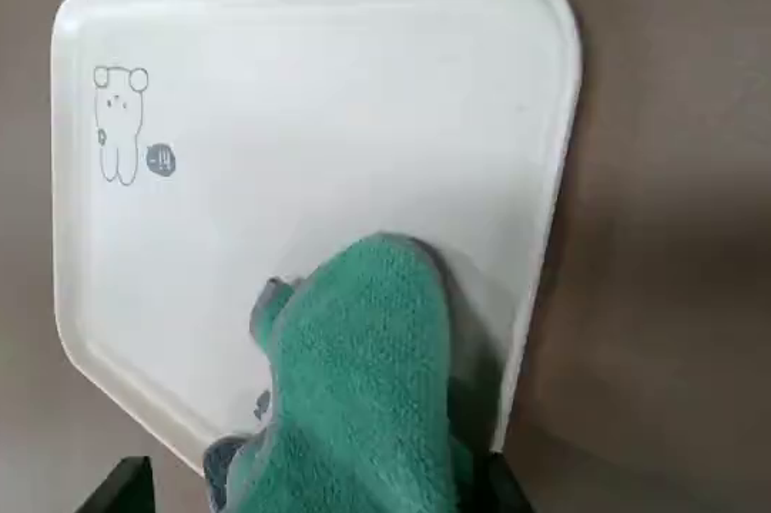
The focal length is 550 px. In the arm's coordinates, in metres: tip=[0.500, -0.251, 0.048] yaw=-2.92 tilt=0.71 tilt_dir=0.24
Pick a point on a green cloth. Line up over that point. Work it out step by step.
Green cloth: pixel (341, 512)
Spot straight below the gripper: (323, 455)
Offset right in the picture: about 0.008 m
Offset up in the picture: about -0.013 m
Picture right, in the arm's axes = (cos(yaw), sin(yaw)) = (cos(-2.92), sin(-2.92)) = (-0.976, -0.220)
Picture up, in the arm's axes = (-sin(yaw), cos(yaw)) = (0.220, -0.976)
Move = offset right * picture right + offset up * picture up = 0.008 * (-0.976, -0.220) + (-0.013) * (0.220, -0.976) = (-0.011, 0.011) m
Target = tip + move = (0.500, -0.251) + (-0.011, 0.011) = (0.489, -0.240) m
Distance to move = sqrt((-0.011)^2 + 0.011^2) = 0.016 m
Lined up before moving (within 0.02 m)? 0.016 < 0.02, so yes
